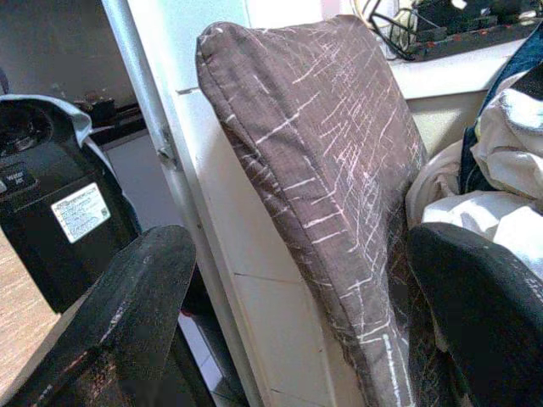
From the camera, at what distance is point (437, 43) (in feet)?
1.979

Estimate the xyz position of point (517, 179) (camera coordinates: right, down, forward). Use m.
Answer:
(0.165, -0.017, 0.233)

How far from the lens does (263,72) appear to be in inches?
9.38

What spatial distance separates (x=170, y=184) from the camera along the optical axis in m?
0.489

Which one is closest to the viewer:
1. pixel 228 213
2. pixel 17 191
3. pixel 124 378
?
pixel 124 378

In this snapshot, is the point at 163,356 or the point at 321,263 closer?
the point at 163,356

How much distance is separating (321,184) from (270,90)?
0.250 ft

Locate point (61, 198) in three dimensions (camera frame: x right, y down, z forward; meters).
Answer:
(-0.216, -0.006, 0.352)

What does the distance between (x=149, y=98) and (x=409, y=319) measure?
0.374 metres

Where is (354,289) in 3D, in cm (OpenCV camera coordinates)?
(6.5, 6.8, 28.1)

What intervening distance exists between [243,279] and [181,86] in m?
0.287

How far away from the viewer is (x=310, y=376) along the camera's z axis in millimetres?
577

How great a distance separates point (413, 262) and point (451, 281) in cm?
2.0

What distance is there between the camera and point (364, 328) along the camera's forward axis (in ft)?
0.945

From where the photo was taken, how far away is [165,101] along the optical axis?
0.420m

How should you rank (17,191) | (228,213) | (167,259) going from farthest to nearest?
(228,213), (17,191), (167,259)

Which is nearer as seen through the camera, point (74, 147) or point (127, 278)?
point (127, 278)

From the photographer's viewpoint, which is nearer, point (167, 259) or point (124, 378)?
point (124, 378)

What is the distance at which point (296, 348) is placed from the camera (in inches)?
22.01

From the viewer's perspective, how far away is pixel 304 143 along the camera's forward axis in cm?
24.8

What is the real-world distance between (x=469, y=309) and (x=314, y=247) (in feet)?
0.636

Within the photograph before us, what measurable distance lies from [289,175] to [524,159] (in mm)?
157

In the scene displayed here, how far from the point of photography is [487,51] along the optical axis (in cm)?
54.4
